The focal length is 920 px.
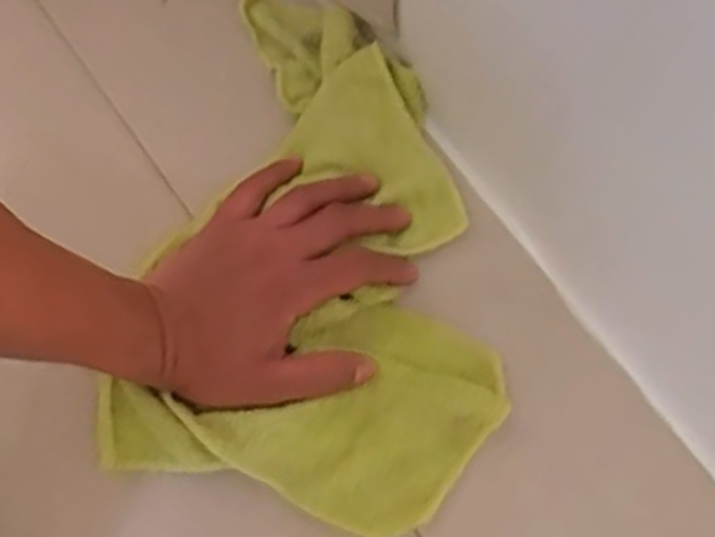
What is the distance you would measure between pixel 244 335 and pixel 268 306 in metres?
0.02

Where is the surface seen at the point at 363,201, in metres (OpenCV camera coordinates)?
(0.003, -0.035, 0.476)

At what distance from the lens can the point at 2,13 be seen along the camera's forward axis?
1.793 ft

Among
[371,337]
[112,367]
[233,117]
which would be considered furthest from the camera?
[233,117]

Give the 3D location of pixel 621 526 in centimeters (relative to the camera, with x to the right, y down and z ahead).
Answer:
(14.4, 14.0, 49.1)

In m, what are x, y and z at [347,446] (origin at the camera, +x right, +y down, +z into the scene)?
(-0.005, 0.088, 0.451)

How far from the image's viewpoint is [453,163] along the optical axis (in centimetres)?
50.5

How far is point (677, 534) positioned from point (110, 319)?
0.31 meters

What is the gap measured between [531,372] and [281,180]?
17.1 cm

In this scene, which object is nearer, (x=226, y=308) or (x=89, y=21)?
(x=226, y=308)

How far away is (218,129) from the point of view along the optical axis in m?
0.51

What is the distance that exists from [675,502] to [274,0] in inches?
13.91

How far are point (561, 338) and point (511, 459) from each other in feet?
0.28

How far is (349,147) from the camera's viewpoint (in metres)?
0.49

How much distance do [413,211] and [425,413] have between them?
108 mm

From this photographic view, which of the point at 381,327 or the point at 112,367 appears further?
the point at 381,327

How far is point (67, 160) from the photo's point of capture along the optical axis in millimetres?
521

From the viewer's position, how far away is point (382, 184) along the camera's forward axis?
1.607 ft

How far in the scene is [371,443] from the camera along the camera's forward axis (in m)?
0.45

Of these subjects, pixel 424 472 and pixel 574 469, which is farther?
pixel 574 469

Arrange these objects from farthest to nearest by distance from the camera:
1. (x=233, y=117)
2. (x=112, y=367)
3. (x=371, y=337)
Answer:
(x=233, y=117), (x=371, y=337), (x=112, y=367)

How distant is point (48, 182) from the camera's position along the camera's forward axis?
52.1 centimetres

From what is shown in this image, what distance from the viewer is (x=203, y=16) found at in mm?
538
